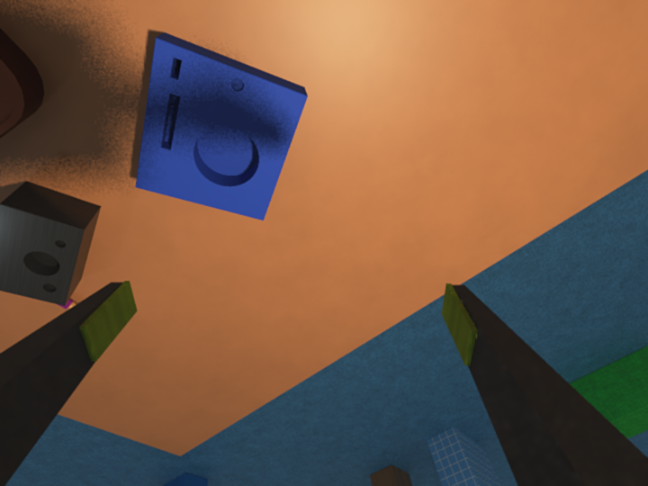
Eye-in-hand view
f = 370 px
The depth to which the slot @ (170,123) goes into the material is 0.5 in.
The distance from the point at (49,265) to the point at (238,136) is 7.9 in.
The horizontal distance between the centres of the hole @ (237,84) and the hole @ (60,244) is 7.5 in.
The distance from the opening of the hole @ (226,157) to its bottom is 0.8 in.
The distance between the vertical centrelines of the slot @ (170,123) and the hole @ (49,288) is 7.3 in.
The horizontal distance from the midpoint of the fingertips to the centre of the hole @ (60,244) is 7.7 in.
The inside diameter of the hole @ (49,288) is 0.4 in.
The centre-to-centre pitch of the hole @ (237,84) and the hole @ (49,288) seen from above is 9.4 in.
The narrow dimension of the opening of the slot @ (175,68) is 0.2 in.
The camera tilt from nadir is 36°.
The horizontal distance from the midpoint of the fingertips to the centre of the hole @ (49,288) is 9.4 in.
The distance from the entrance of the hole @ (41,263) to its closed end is 0.5 in.
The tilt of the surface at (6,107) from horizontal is 0°.
